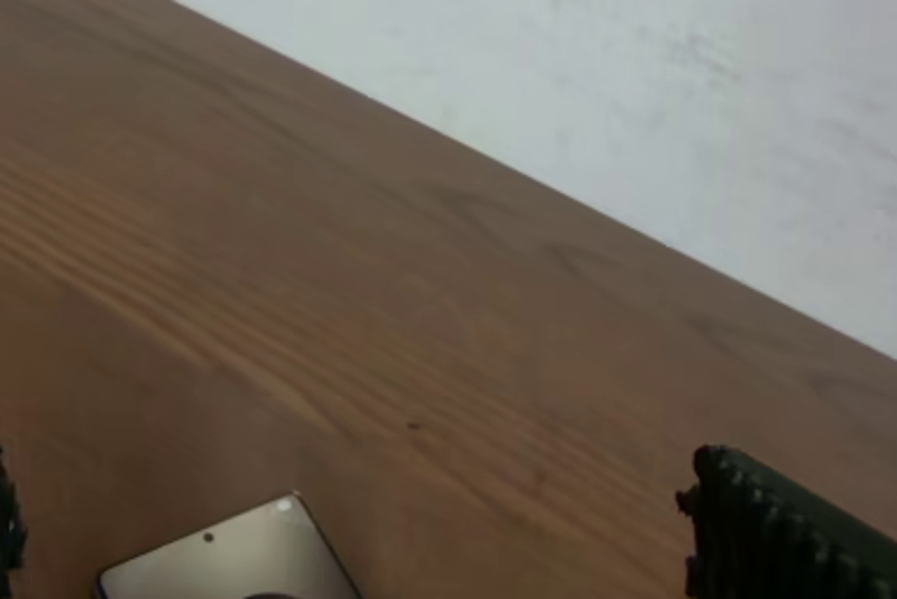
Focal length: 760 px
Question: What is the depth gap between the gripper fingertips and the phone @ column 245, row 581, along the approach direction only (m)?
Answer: 0.097m from the fingertips.

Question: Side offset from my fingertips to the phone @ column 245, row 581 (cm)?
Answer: It's 4.1cm to the left.

